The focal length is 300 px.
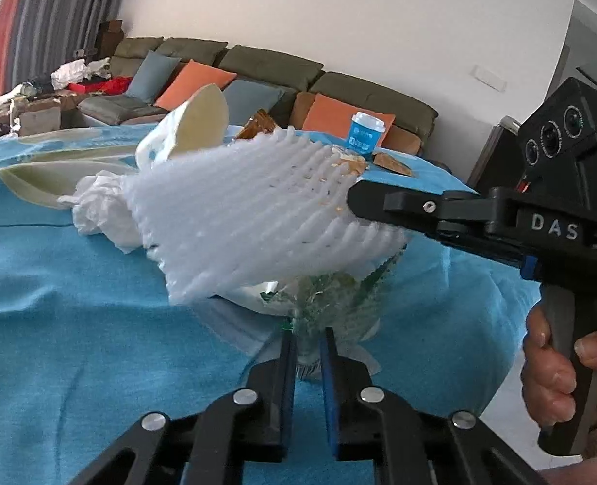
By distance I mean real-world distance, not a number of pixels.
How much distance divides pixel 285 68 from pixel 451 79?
3.354ft

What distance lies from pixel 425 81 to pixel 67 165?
6.034 feet

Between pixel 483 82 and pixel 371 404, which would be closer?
pixel 371 404

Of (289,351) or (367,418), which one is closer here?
(367,418)

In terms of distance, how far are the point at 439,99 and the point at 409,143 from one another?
1.377ft

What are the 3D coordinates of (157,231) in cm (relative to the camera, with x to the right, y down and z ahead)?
(-6.1, -0.6, 12.0)

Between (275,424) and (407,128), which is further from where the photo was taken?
(407,128)

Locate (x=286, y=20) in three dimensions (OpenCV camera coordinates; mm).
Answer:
(-93, -1567, 1673)

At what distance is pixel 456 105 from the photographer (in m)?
1.456

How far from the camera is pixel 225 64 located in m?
1.791

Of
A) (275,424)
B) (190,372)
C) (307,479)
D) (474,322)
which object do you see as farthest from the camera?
(474,322)

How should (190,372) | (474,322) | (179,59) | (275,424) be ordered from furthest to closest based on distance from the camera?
(179,59)
(474,322)
(190,372)
(275,424)

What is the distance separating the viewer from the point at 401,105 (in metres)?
1.498

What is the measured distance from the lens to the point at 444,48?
134.2 centimetres

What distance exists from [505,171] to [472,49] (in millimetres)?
766

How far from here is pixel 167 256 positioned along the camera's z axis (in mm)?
118

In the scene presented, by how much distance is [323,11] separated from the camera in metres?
1.556

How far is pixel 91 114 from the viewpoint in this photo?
155.5 cm

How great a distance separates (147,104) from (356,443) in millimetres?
2242

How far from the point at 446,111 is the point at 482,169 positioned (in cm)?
41.3

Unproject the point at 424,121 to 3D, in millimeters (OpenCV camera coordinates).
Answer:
(693, -686, 1465)

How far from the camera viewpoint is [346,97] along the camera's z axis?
1565mm

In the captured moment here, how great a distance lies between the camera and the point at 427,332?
193 mm
